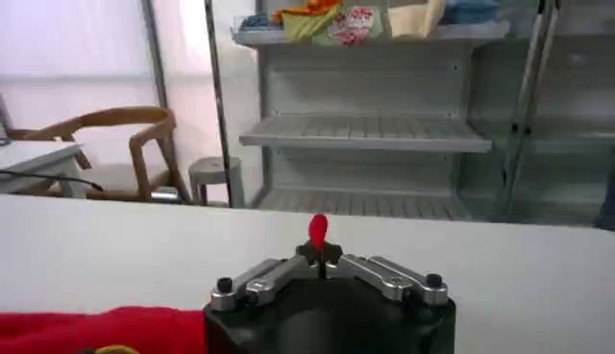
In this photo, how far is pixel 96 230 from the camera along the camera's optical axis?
46.9 centimetres

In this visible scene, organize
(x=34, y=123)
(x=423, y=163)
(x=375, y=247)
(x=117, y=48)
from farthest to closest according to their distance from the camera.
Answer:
(x=34, y=123)
(x=117, y=48)
(x=423, y=163)
(x=375, y=247)

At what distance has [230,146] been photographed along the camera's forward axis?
1166mm

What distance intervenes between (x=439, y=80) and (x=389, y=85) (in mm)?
208

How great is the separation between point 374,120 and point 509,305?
1.140 metres

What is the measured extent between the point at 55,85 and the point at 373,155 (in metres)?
2.039

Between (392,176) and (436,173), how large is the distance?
20.1 cm

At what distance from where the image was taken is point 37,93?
2041 mm

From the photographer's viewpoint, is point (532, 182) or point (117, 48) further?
point (117, 48)

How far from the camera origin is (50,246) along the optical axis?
1.412ft

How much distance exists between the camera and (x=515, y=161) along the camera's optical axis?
975 mm

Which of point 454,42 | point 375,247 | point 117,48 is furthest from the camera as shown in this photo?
point 117,48

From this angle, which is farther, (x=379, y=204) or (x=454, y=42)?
(x=379, y=204)

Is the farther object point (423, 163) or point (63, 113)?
point (63, 113)

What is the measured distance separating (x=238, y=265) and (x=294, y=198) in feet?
3.914

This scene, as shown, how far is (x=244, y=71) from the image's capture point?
4.163 ft

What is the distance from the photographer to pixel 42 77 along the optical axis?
1.990 meters

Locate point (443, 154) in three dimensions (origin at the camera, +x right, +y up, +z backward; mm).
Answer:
(599, 130, -1438)

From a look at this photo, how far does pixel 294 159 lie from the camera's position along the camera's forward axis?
5.196ft

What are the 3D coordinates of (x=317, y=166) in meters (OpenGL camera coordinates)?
(0.032, 0.080, -1.576)

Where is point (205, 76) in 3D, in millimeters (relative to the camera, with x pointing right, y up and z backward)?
(-597, 599, -1784)

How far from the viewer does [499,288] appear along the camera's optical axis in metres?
0.337

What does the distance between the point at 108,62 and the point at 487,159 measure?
82.07 inches
